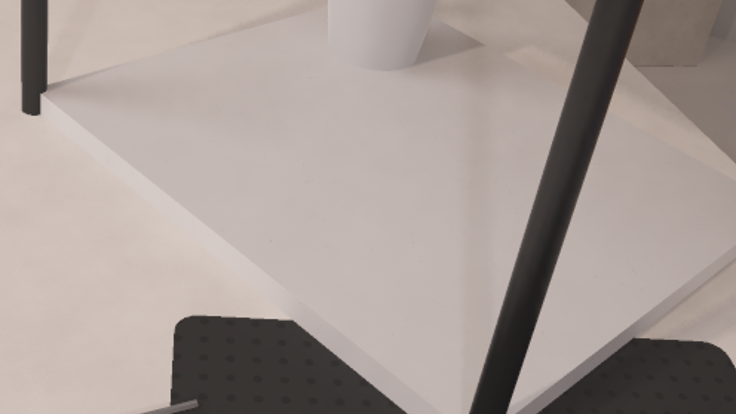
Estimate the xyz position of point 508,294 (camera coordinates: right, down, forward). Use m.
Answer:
(0.048, 0.030, 0.367)

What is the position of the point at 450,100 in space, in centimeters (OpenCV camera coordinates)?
(4.8, -6.3, 62.9)

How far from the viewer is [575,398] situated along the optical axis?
45.8 cm

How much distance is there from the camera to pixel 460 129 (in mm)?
602

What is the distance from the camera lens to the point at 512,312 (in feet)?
1.205

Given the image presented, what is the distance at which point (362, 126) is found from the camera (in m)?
0.587

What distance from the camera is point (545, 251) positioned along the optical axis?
35.1cm

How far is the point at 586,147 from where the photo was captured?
0.328m

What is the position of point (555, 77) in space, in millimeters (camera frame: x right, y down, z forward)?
(124, -85, 706)

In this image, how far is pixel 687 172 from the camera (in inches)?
23.85

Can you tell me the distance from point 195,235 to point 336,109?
0.134 m

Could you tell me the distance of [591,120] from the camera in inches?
12.69

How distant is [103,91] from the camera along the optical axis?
571mm
